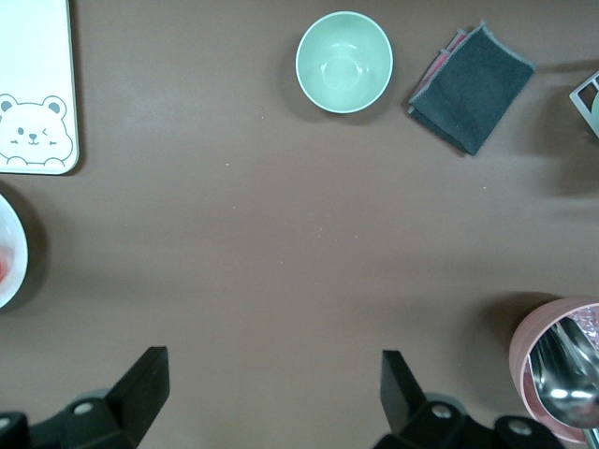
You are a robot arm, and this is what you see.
depth of point (491, 225): 20.6 inches
depth of point (48, 383): 23.4 inches
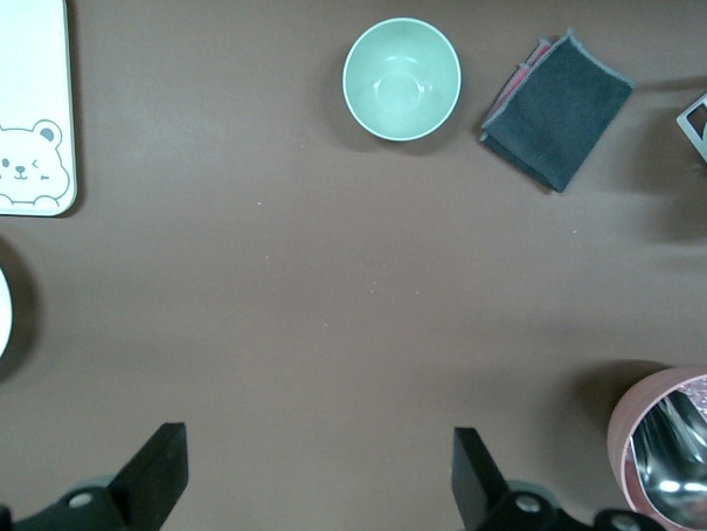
depth of point (683, 20): 19.4 inches
depth of point (673, 220): 20.5 inches
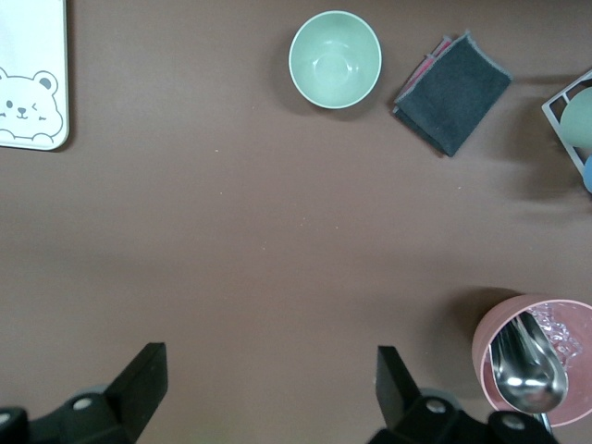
depth of point (422, 189): 21.3 inches
depth of point (397, 240): 21.9 inches
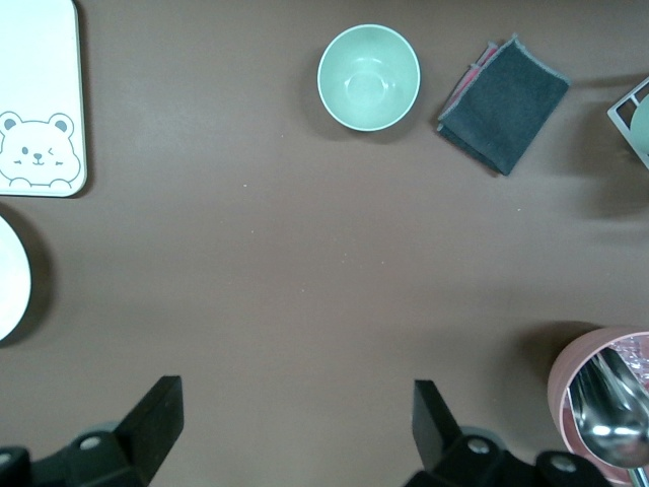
depth of point (307, 300): 21.8 inches
depth of point (619, 299): 21.1 inches
